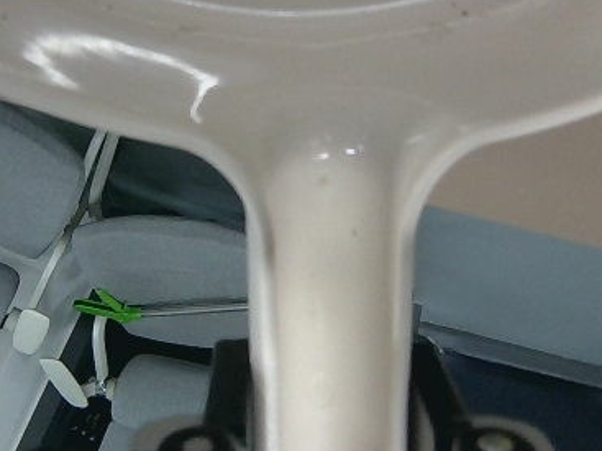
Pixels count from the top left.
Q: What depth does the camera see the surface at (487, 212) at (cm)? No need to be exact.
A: Approximately 61 centimetres
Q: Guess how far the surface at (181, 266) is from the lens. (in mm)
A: Approximately 1509 millimetres
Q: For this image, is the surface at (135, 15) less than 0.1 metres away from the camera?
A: No
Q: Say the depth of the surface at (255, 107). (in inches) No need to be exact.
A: Approximately 6 inches
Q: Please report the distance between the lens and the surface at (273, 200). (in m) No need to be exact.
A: Approximately 0.14 metres
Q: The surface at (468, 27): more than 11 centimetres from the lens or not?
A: Yes
